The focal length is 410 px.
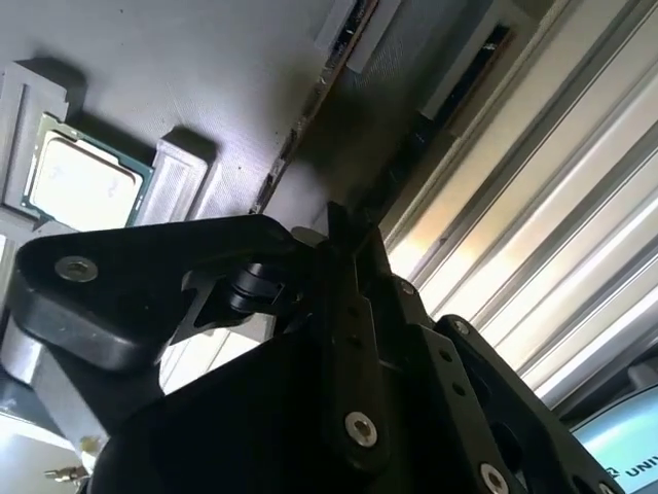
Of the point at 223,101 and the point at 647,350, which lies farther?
the point at 647,350

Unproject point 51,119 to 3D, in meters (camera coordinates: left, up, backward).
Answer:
(0.089, 0.041, -0.130)

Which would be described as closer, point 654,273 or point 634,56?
point 634,56

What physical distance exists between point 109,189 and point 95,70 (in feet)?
0.127

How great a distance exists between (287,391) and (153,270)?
0.036 meters

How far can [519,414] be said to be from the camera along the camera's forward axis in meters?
0.089

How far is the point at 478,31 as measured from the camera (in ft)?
0.360

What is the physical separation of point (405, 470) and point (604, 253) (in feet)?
0.515

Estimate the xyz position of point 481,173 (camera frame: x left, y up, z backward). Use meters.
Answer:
(-0.060, 0.028, -0.158)

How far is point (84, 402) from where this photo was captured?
0.203 feet

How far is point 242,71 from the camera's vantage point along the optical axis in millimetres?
131

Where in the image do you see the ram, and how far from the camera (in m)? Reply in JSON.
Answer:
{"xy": [309, 114], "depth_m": 0.138}

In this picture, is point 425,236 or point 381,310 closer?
point 381,310

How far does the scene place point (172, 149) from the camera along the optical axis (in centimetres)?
13.5

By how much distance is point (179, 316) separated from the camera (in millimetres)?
77

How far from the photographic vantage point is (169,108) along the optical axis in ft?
0.448

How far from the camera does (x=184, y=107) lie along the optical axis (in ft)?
0.448

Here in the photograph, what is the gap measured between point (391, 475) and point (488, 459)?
0.055ft
